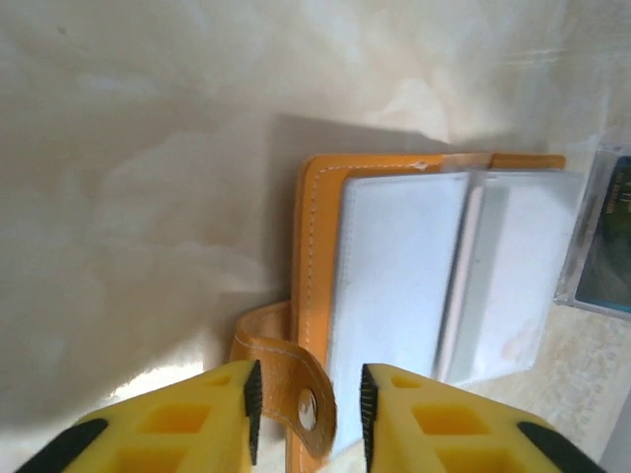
The spot at pixel 603,370 is how far from the camera?
Answer:
42.0 cm
Looking at this photo, what's the depth of the spot at pixel 18,327?
Answer:
7.5 cm
Quick one: depth of the spot at pixel 541,151?
Answer:
18.8 cm
